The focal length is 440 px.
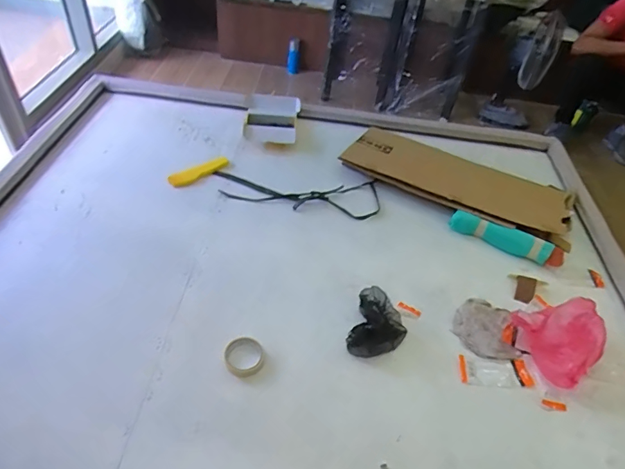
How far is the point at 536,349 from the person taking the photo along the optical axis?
1076 millimetres

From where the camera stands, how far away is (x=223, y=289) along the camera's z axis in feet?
3.73

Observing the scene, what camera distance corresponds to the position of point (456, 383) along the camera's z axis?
3.324 feet

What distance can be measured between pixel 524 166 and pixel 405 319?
94.7 centimetres

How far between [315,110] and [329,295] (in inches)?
38.61

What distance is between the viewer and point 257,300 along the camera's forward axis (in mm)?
1115

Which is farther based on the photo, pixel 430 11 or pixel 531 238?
pixel 430 11

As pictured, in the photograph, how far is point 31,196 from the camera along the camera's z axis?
1.31m

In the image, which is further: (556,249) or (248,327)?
(556,249)

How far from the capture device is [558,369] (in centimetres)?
102.6

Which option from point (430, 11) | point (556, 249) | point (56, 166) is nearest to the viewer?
point (556, 249)

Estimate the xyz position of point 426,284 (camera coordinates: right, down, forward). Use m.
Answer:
(0.321, 0.141, 1.241)

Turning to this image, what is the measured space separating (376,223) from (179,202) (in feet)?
2.04

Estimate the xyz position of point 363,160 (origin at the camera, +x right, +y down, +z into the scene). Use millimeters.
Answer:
(182, -262, 1559)

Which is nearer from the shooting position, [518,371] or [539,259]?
[518,371]

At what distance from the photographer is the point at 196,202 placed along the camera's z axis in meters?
1.40

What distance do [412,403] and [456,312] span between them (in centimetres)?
30.2

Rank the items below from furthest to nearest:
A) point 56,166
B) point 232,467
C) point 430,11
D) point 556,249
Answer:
point 430,11, point 56,166, point 556,249, point 232,467

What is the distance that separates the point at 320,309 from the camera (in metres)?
1.10

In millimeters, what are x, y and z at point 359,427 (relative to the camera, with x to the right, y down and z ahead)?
(99, 406, 924)

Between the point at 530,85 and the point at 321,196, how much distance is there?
1.68 metres

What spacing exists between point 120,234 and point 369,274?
28.20 inches

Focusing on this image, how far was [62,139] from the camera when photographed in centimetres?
159.7
